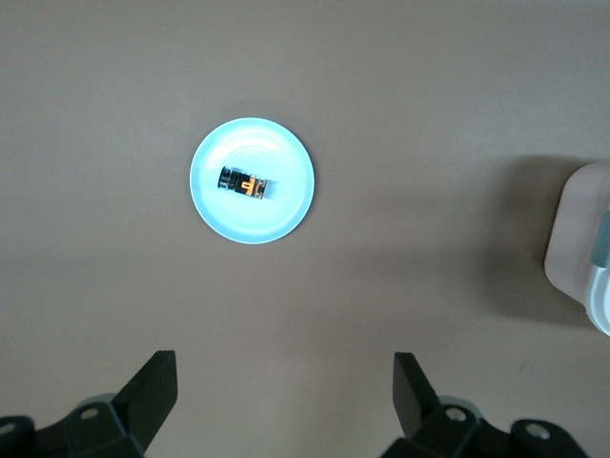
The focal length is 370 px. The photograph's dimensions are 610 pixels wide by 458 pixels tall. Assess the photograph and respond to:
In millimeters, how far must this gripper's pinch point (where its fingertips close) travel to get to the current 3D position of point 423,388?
66

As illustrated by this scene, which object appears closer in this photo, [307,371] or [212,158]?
[212,158]

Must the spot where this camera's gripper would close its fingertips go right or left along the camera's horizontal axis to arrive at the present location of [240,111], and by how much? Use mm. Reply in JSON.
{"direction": "left", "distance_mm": 90}

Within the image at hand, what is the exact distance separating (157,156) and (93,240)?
17.5 cm

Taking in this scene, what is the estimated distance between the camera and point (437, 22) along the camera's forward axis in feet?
1.688

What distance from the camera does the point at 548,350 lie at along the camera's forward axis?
1.958 feet

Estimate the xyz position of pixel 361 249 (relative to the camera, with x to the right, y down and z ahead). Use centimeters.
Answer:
(8.4, 2.6, 57.8)

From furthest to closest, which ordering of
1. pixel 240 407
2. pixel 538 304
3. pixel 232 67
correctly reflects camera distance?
1. pixel 240 407
2. pixel 538 304
3. pixel 232 67

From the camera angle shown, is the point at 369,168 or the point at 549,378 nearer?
the point at 369,168

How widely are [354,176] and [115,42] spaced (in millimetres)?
400

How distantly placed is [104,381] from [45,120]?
43.8 cm

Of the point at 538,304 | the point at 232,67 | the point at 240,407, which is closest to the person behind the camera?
the point at 232,67

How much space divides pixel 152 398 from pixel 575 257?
0.542 meters

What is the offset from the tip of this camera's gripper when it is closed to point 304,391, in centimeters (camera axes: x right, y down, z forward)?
(0.4, 20.7, 46.2)

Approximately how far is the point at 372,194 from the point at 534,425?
18.81 inches

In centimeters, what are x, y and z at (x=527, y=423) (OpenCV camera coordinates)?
(6.1, 5.3, 10.1)

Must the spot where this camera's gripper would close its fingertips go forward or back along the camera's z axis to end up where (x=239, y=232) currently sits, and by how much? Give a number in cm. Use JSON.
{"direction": "forward", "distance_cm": 40.8}

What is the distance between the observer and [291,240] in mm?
580

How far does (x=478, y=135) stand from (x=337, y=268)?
289 mm

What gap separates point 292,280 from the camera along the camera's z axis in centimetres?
59.1

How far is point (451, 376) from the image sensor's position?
0.611 m

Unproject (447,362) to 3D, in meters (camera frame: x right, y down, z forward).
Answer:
(0.230, 0.213, 0.607)

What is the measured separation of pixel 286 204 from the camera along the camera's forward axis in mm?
563

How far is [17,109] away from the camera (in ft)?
1.827

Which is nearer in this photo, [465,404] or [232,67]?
[232,67]

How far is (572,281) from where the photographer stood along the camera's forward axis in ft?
1.611

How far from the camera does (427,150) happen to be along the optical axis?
547 millimetres
